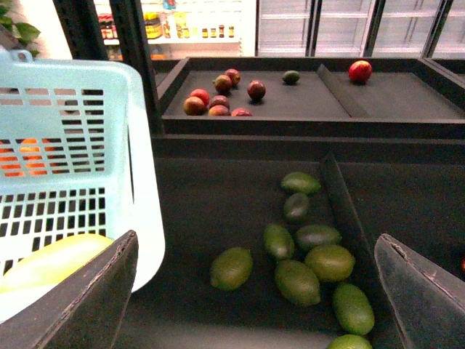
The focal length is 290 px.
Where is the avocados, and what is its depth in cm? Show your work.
Pixel: (297, 282)
Endpoints: (291, 260), (303, 306)
Size in pixels = sqrt((303 - 291)**2 + (306 - 260)**2) = 48 px
True size ~ 7.6 cm
Depth = focal length * true size / size in pixels = 290 * 7.6 / 48 = 45.9 cm
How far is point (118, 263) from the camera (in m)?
0.084
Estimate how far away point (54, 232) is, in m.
0.390
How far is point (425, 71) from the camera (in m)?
1.313
